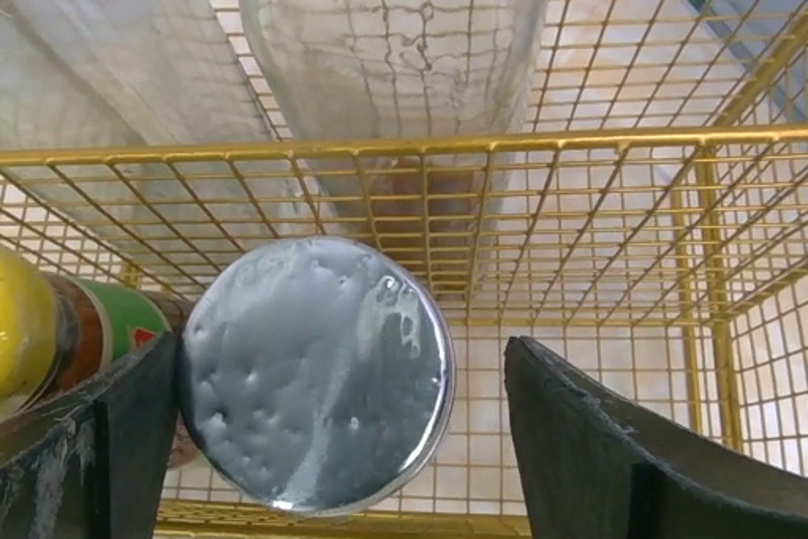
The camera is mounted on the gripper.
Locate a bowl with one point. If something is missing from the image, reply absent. absent
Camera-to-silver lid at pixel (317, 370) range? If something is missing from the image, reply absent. Around 136 mm.
